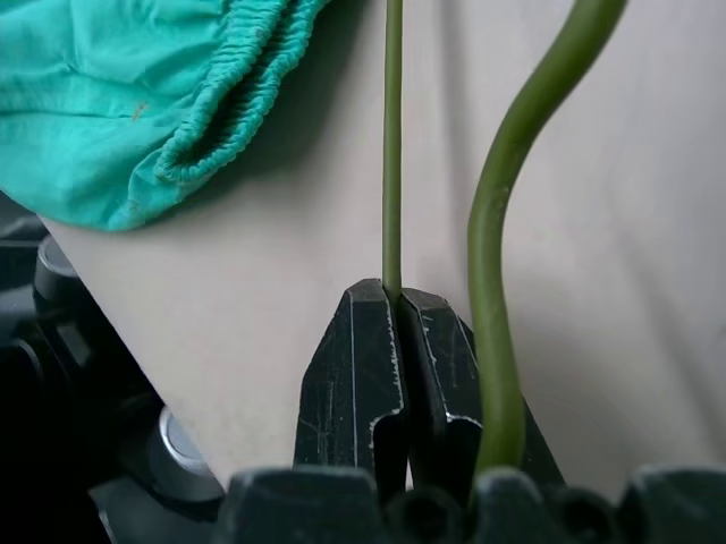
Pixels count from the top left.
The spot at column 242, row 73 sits 0.132 m from the camera.
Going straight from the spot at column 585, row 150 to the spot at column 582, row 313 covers 0.039 m.
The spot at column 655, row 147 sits 0.099 m from the camera.
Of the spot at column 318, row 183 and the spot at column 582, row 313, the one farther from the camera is the spot at column 318, row 183.
